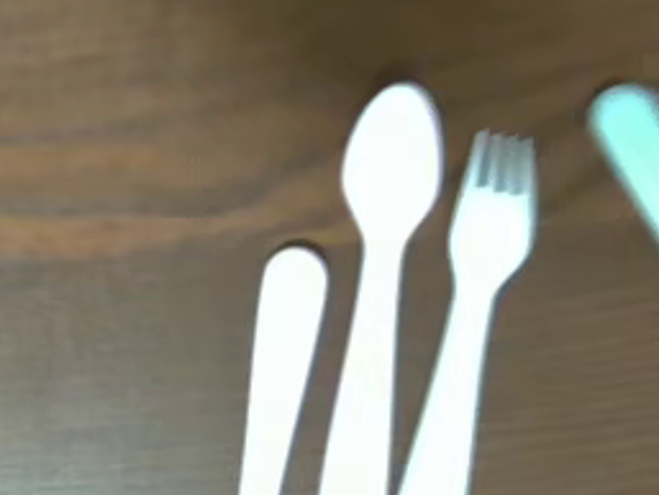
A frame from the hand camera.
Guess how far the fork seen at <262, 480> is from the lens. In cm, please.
~29.3 cm.
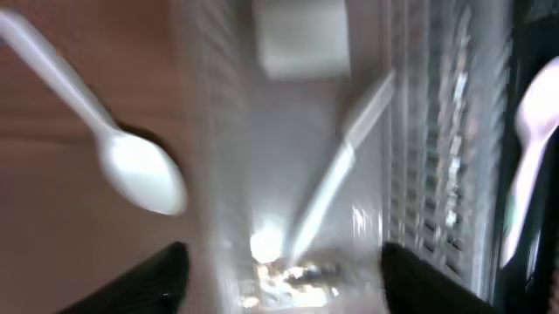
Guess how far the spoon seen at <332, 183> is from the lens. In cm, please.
~21.7 cm.
